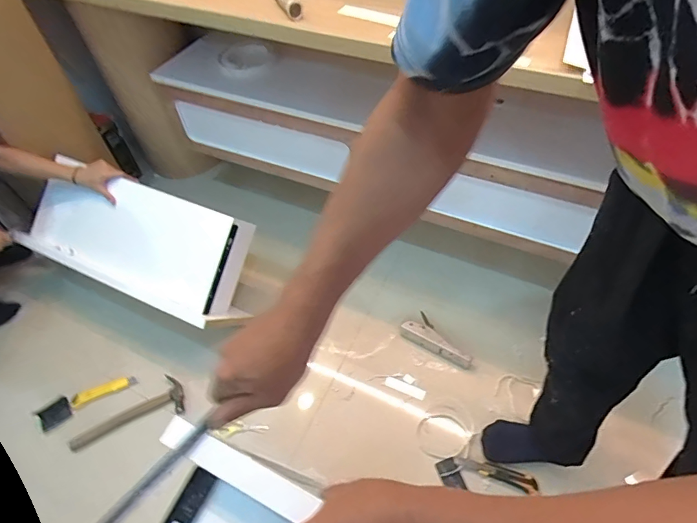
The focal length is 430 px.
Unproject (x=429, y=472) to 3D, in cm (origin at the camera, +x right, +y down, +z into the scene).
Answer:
(18.9, 49.0, 99.6)

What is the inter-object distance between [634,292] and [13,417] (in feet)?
4.408

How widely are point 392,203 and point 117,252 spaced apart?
104.1 centimetres

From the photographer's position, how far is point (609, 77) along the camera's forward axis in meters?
0.242

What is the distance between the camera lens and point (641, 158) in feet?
0.881

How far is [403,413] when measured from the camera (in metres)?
1.088

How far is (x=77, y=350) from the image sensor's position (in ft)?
3.847

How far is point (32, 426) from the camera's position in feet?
3.501

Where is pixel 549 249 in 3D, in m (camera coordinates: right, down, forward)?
(0.512, -0.030, 1.088)

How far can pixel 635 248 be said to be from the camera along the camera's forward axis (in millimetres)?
526

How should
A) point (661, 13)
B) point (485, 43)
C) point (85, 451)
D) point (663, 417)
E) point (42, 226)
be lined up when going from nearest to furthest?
point (661, 13) < point (485, 43) < point (663, 417) < point (85, 451) < point (42, 226)

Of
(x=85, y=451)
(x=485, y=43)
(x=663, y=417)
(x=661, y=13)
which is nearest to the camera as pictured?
(x=661, y=13)

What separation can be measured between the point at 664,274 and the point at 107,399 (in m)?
1.227

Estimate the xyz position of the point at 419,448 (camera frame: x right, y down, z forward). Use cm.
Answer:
(17.0, 45.1, 103.0)

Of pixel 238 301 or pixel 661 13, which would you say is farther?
pixel 238 301

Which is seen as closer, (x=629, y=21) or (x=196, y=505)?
(x=629, y=21)

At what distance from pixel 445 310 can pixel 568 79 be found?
0.687 meters

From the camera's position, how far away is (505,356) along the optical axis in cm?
114.8

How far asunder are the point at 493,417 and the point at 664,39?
1013 mm

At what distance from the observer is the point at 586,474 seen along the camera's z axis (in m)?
0.948

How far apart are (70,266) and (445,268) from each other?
1.069m

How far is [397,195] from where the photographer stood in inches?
13.70

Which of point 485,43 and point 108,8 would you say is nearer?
point 485,43
